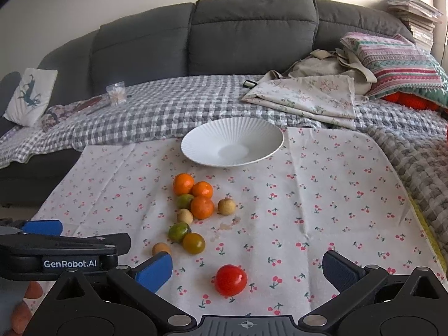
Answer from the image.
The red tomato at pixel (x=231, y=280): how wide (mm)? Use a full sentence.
The red tomato at pixel (x=231, y=280) is roughly 38 mm across.

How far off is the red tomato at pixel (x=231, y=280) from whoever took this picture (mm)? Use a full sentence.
From where the picture was taken, the red tomato at pixel (x=231, y=280) is about 251 mm away.

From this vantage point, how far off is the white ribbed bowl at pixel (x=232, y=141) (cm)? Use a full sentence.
From the viewpoint of this photo, the white ribbed bowl at pixel (x=232, y=141) is 52.5 cm away.

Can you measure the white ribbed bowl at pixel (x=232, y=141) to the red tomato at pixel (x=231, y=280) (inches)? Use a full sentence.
The straight-line distance between the white ribbed bowl at pixel (x=232, y=141) and the red tomato at pixel (x=231, y=280) is 13.9 in.

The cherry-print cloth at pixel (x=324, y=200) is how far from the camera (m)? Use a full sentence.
Looking through the camera, the cherry-print cloth at pixel (x=324, y=200) is about 0.375 m away.

